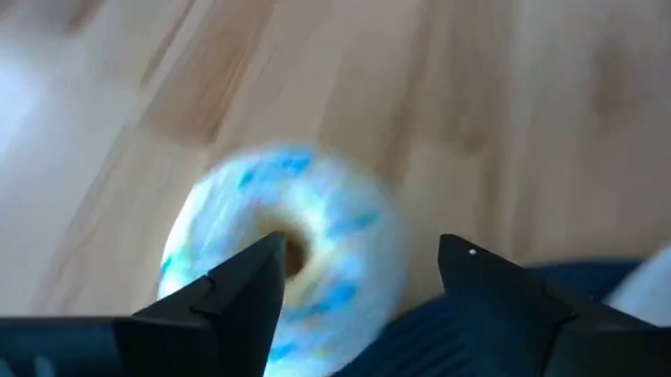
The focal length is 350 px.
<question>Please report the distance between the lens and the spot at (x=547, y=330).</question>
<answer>Its depth is about 61 mm.</answer>
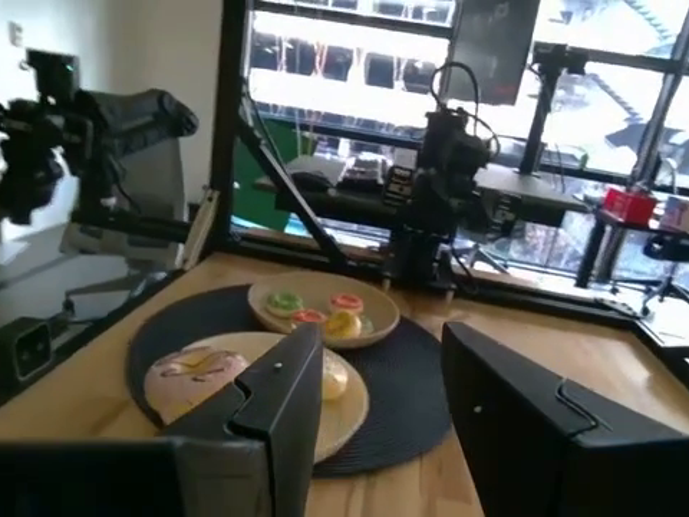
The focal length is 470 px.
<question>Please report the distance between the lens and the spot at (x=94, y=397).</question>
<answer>Its depth is about 420 mm.</answer>
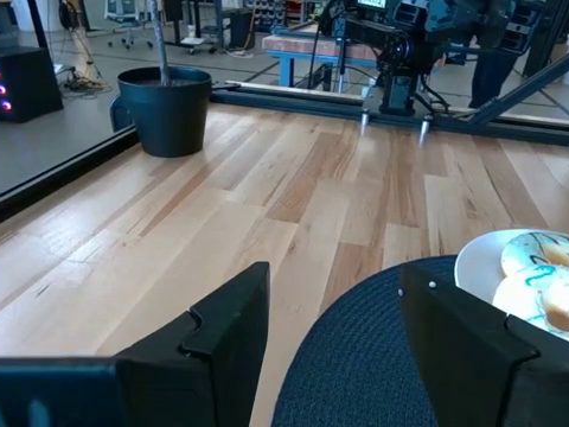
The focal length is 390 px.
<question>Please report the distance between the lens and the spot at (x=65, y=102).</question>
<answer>Its depth is about 3750 mm.</answer>
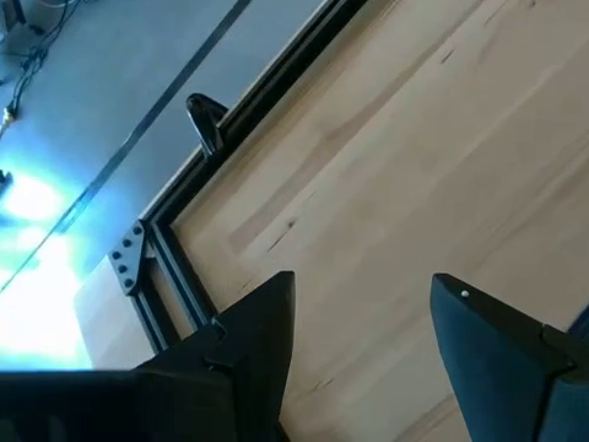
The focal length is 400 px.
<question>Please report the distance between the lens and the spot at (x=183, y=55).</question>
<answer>Its depth is about 1994 mm.</answer>
